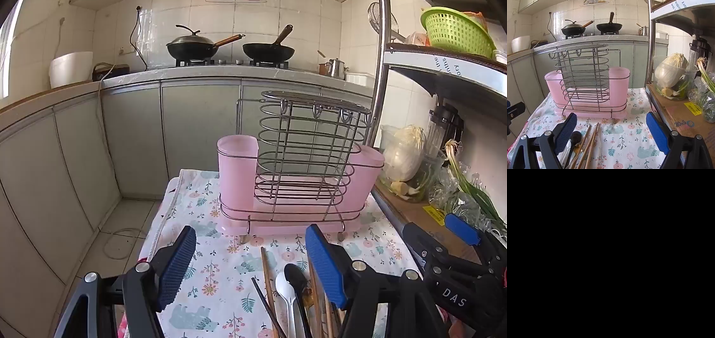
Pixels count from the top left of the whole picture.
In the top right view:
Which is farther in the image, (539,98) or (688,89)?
(539,98)

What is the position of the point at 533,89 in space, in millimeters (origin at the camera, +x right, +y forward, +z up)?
(-943, 907, -52)

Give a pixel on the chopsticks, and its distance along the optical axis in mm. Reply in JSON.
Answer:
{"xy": [589, 145], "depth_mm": 226}

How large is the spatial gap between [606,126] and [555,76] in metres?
0.227

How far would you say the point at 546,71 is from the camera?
96.0 centimetres

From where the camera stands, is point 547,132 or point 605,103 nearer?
point 547,132

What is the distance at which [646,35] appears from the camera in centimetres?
102.0

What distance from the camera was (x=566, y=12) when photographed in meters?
1.113

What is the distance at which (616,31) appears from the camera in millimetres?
1020

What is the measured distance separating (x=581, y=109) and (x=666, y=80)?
0.337m

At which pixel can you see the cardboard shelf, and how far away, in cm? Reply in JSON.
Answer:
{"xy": [690, 121], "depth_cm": 22.8}

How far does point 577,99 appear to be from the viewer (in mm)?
361

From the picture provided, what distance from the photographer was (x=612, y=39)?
83.0cm

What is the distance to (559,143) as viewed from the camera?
0.207ft

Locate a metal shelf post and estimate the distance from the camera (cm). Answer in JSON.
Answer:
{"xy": [650, 45], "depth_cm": 43.0}

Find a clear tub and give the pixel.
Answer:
(671, 75)

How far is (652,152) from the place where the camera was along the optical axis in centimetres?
19.4

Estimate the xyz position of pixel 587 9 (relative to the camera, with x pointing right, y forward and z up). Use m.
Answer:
(-0.364, 1.123, 1.138)

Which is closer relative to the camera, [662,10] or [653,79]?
[662,10]

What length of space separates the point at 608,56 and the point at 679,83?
2.306 ft

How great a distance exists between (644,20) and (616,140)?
1.555 meters
